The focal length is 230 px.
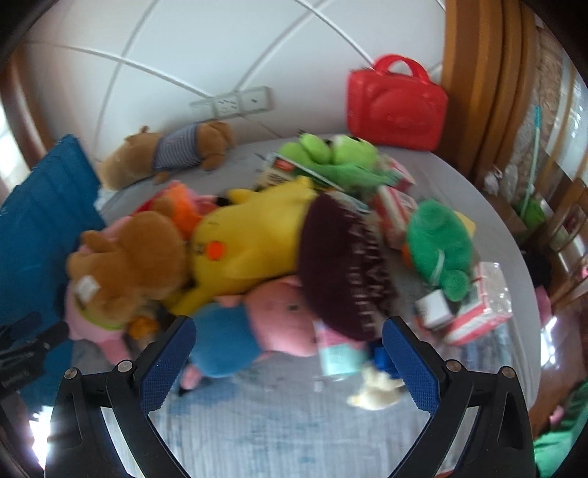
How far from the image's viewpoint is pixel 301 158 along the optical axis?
0.38 meters

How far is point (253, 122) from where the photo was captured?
2.130 ft

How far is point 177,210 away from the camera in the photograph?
0.32m

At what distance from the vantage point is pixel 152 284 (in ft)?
0.81

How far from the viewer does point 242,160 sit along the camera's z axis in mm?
604

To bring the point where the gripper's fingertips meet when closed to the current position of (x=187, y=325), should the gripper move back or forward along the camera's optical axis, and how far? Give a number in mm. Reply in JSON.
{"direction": "back", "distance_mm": 32}

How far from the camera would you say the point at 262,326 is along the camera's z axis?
0.825 ft

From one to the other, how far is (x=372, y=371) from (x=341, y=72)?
0.76m

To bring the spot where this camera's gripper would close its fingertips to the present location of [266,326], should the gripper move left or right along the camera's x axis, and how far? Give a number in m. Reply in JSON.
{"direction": "left", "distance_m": 0.028}

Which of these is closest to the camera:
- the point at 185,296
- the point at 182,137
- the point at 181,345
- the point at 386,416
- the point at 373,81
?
the point at 181,345

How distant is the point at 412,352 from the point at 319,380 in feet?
0.77

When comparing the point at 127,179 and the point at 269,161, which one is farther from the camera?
the point at 127,179

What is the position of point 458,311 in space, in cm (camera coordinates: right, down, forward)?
(22.7, 8.1, 23.5)

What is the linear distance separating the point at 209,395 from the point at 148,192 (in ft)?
1.91

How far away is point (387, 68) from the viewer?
41.7 centimetres

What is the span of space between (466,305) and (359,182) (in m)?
0.27

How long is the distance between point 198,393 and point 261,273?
206mm

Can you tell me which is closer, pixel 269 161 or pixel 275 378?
pixel 275 378

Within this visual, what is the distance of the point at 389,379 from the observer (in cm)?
21.1

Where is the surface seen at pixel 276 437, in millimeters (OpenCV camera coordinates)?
(-18, 244, 224)

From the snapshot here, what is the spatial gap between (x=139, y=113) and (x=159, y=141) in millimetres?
171

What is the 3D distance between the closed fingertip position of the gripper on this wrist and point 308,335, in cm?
12.9

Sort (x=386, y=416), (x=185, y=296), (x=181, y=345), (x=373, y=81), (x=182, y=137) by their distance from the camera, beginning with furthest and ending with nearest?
1. (x=182, y=137)
2. (x=373, y=81)
3. (x=185, y=296)
4. (x=386, y=416)
5. (x=181, y=345)

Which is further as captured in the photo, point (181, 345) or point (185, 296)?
point (185, 296)

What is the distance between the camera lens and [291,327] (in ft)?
0.81

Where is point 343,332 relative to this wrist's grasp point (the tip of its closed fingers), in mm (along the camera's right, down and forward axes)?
(53, 45, 84)

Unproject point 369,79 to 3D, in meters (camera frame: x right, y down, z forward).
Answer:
(0.207, -0.448, 0.438)
